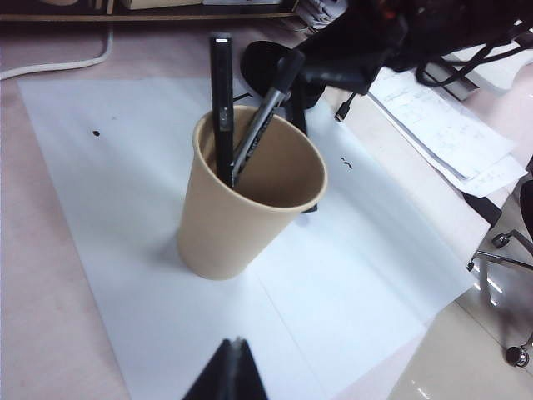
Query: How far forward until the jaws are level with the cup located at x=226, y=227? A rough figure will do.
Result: About 10 cm.
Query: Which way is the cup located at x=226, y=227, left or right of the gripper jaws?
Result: Left!
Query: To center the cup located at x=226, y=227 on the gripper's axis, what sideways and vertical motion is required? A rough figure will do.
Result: 2 cm left and 3 cm down.
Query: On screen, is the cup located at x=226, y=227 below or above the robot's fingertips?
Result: Above.
